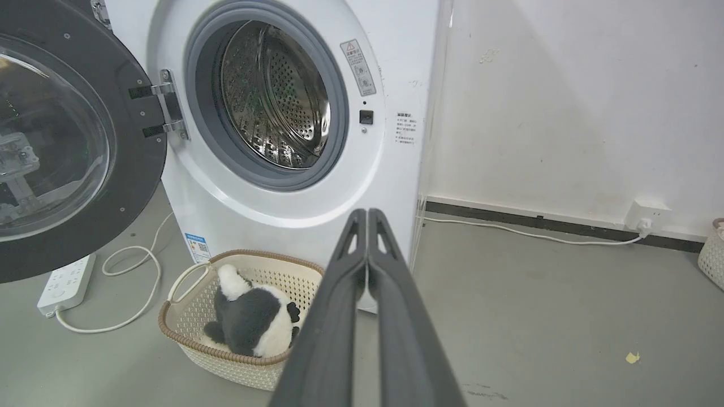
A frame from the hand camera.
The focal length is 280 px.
Need to know if the spot at (500, 228) is further from the camera than the spot at (290, 247).
1: No 2: Yes
2
If you stretched a string from the spot at (616, 178) straight to the spot at (320, 110), how long would it be?
1: 146 cm 2: 93 cm 3: 229 cm
2
Give me the depth of the spot at (616, 178).
1: 329 cm 2: 131 cm 3: 82 cm 4: 207 cm
3
Estimate the distance between the camera and the spot at (103, 171).
1: 72 cm 2: 43 cm 3: 120 cm 4: 26 cm
2
distance from camera to the spot at (197, 174)?
1: 62 cm 2: 44 cm
1
